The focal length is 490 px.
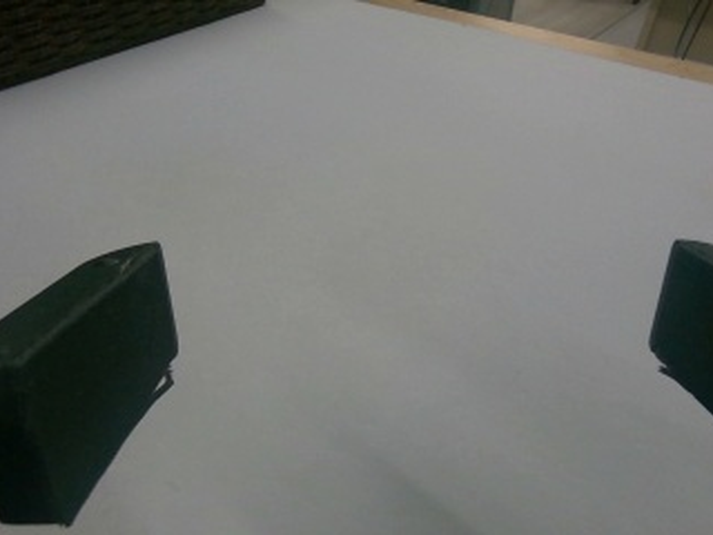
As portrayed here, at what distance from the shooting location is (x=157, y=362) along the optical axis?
8.0cm

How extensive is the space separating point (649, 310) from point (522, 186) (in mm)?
100

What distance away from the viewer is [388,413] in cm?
17.1

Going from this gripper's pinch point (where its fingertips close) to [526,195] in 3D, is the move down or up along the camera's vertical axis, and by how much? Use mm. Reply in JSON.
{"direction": "up", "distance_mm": 47}

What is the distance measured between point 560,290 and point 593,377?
0.046 m

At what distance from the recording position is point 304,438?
0.547 feet

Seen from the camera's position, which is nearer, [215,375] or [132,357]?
[132,357]

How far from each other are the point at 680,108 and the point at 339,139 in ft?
0.803

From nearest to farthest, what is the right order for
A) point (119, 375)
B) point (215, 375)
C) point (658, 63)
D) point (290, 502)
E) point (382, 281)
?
point (119, 375) → point (290, 502) → point (215, 375) → point (382, 281) → point (658, 63)

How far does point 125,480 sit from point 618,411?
168 millimetres

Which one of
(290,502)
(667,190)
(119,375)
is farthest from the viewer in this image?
(667,190)

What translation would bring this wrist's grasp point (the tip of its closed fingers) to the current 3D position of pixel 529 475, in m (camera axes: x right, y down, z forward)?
(0.041, 0.060, 0.040)

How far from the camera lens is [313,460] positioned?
0.160 meters

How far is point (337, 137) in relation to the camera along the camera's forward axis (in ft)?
1.045

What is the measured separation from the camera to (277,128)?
0.331 metres

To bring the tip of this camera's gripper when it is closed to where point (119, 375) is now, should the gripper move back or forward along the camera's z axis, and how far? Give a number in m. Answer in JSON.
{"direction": "back", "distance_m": 0.041}

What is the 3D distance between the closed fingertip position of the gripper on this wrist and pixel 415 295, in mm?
102

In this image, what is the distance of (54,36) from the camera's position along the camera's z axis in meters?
0.389

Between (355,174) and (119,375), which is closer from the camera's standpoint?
(119,375)

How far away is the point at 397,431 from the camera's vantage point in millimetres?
166

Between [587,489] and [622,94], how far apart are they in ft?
1.026

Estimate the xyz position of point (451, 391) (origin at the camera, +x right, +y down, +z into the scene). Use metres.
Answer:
(0.035, 0.045, 0.177)

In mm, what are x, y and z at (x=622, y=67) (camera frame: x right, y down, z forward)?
(222, -166, 391)

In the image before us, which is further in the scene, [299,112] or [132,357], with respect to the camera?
[299,112]

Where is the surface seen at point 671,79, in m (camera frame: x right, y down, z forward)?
(0.250, -0.149, 0.370)

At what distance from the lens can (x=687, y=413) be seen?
16.5 cm

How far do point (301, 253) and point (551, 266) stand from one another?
0.118 m
